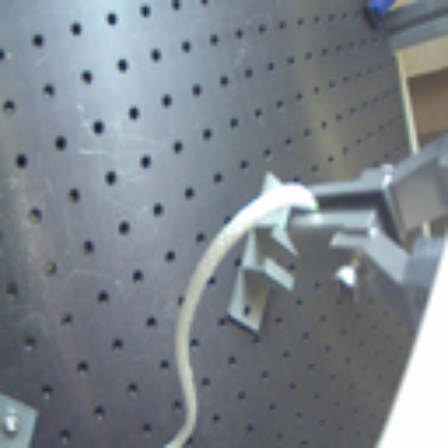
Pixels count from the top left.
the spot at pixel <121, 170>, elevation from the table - 0.0 centimeters
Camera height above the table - 21.7 centimeters
